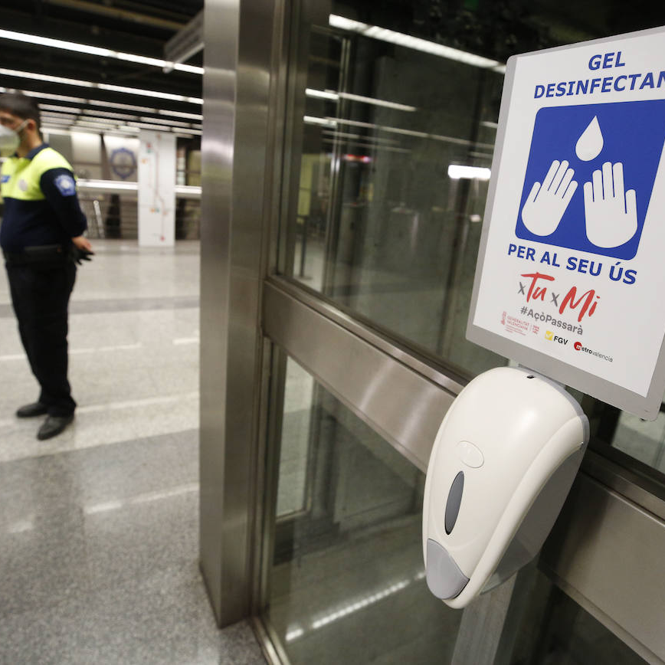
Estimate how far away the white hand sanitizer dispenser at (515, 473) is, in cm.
46.5
